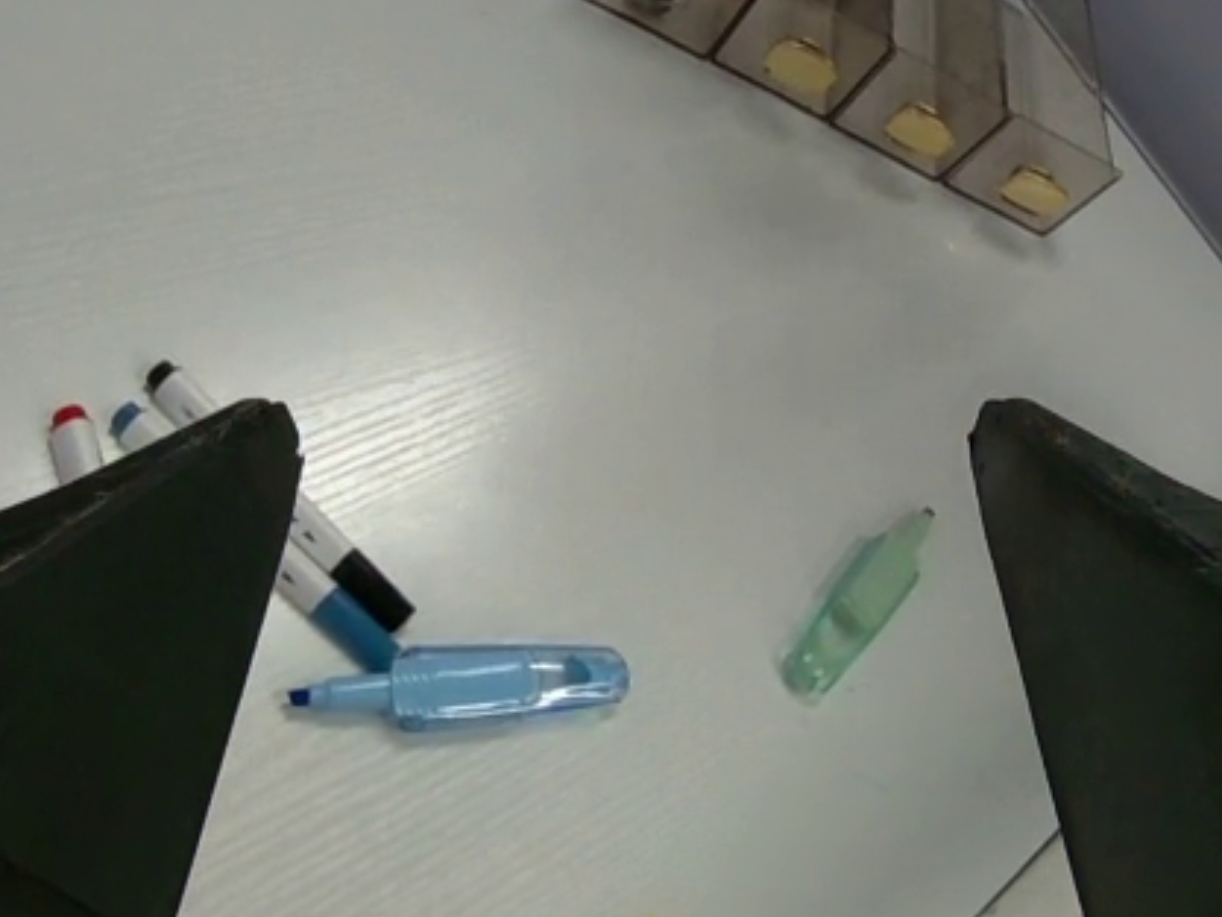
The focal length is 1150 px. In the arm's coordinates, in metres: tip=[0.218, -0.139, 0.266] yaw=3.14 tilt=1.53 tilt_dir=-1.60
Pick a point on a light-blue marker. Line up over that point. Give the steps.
Light-blue marker: at (443, 687)
Going straight down, the gripper lands at: (250, 819)
Offset right in the image ≈ 0.052 m
Offset up in the image ≈ 0.044 m
Image right, in the arm's axes = (cos(yaw), sin(yaw)) = (cos(3.14), sin(3.14)) = (-1.000, 0.002)
Image up, in the arm's axes = (-sin(yaw), cos(yaw)) = (-0.002, -1.000)
Move = offset right × image right + offset up × image up = 0.052 × (-1.000, 0.002) + 0.044 × (-0.002, -1.000) = (-0.052, -0.044) m
New position = tip + move = (0.218, -0.139) + (-0.052, -0.044) = (0.166, -0.183) m
Distance to move = √((-0.052)² + (-0.044)²) = 0.068 m
Lined up before moving (within 0.02 m)? 0.068 ≥ 0.02, so no
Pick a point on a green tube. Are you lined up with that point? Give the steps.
Green tube: at (880, 578)
Going straight down, the gripper lands at: (250, 819)
Offset right in the image ≈ 0.238 m
Offset up in the image ≈ 0.116 m
Image right, in the arm's axes = (cos(yaw), sin(yaw)) = (cos(3.14), sin(3.14)) = (-1.000, 0.002)
Image up, in the arm's axes = (-sin(yaw), cos(yaw)) = (-0.002, -1.000)
Move = offset right × image right + offset up × image up = 0.238 × (-1.000, 0.002) + 0.116 × (-0.002, -1.000) = (-0.238, -0.116) m
New position = tip + move = (0.218, -0.139) + (-0.238, -0.116) = (-0.020, -0.255) m
Distance to move = √((-0.238)² + (-0.116)²) = 0.265 m
Lined up (within 0.02 m)? 0.265 ≥ 0.02, so no
